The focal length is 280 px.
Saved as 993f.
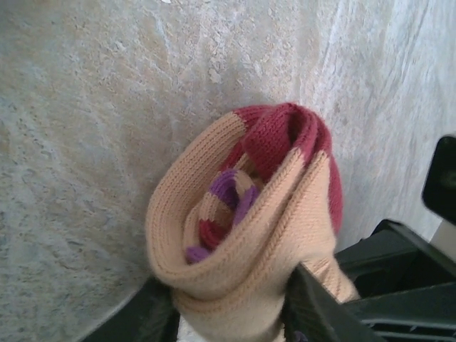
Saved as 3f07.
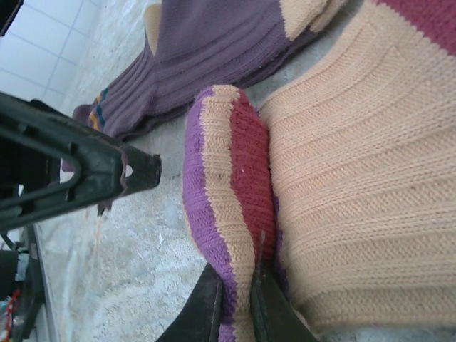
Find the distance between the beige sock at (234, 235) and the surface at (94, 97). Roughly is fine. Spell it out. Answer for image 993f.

fifty-five millimetres

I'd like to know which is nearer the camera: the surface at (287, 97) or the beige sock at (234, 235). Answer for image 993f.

the beige sock at (234, 235)

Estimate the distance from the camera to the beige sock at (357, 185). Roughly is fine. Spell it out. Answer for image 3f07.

seventy-six millimetres

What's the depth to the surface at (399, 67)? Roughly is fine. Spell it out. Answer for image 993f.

two hundred sixteen millimetres

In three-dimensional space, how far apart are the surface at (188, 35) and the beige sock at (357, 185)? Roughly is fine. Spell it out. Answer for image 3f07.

one hundred forty-five millimetres

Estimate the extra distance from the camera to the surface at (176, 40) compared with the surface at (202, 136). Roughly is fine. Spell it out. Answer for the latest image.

eighty-nine millimetres

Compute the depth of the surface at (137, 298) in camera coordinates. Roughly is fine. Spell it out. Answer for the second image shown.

one hundred sixty-five millimetres

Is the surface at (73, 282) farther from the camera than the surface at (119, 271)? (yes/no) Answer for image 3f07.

yes

